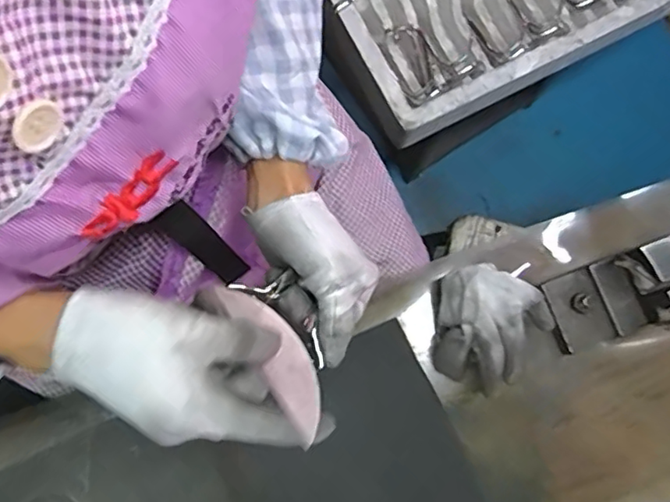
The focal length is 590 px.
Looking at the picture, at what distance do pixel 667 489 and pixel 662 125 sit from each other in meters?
1.052

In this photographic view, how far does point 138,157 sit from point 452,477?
0.356 meters

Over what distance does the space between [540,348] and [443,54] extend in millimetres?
477

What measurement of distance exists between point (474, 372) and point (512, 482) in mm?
92

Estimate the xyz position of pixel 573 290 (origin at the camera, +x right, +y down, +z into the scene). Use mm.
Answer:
(199, 33, 489)

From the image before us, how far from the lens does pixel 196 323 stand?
293mm

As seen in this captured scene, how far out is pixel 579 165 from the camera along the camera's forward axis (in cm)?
132.8

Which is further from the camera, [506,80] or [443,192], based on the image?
[443,192]

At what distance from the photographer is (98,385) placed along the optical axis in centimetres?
28.5

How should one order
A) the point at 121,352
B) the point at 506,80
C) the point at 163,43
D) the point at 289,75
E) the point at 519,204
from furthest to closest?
the point at 519,204 > the point at 506,80 > the point at 289,75 > the point at 121,352 > the point at 163,43

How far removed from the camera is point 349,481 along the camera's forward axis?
1.562 ft

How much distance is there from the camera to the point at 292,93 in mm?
380

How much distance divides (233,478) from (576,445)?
28.5 centimetres

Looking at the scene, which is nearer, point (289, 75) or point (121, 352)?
point (121, 352)

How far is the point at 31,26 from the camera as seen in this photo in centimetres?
20.2

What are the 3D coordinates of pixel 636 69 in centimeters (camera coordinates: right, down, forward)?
(69.6, -41.8, 135.1)

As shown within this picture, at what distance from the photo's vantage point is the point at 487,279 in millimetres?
445

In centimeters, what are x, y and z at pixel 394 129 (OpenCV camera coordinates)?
(7.9, -16.2, 78.7)

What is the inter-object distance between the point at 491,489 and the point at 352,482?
11.3 centimetres

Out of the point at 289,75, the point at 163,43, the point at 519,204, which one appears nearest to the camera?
the point at 163,43

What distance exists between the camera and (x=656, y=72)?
4.448 feet

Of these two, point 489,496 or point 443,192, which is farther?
point 443,192

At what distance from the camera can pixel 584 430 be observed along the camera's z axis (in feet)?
1.612
